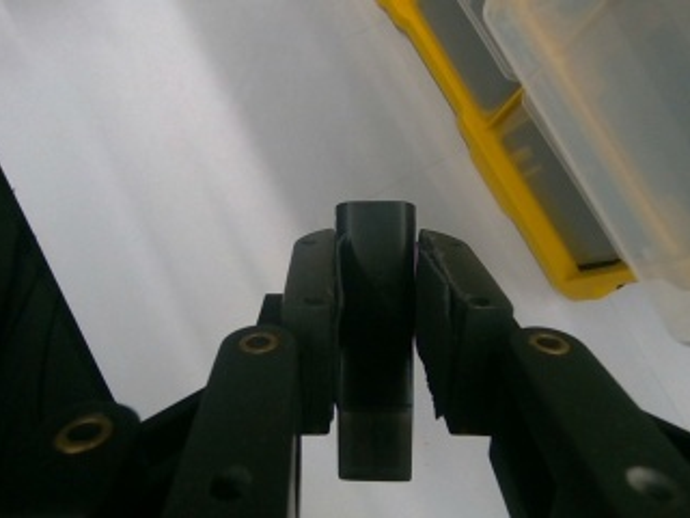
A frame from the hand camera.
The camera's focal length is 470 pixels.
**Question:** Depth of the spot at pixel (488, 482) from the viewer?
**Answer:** 327 mm.

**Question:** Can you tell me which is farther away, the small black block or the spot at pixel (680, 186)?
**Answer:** It would be the spot at pixel (680, 186).

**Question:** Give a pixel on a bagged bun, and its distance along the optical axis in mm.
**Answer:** I can't tell, because I don't see any bagged bun.

